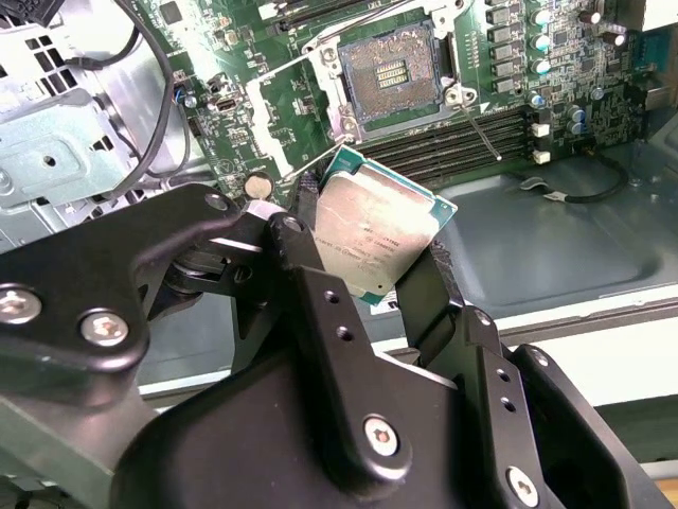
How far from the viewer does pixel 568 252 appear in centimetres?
23.3

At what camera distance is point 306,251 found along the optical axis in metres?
0.110

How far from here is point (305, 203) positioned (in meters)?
0.141

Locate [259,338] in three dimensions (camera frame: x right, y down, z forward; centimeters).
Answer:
(-1.9, 2.2, 10.3)

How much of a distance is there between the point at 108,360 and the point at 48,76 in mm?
276

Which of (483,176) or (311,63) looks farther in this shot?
(483,176)

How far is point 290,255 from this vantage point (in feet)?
0.341

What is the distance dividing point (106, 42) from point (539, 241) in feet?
1.001

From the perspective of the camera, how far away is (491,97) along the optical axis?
0.278 m

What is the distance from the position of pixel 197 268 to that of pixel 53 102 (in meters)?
0.167

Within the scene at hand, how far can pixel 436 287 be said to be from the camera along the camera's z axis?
0.137m

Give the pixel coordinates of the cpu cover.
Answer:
[262, 120]

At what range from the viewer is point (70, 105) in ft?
0.678

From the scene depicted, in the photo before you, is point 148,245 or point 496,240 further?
point 496,240

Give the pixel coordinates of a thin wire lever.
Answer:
(482, 132)

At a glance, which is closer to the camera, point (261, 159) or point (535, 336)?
point (535, 336)

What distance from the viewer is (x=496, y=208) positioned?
288 mm

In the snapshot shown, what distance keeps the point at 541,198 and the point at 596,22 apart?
0.349ft

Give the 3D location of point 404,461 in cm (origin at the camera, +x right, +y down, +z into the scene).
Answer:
(1.0, 3.2, 6.3)
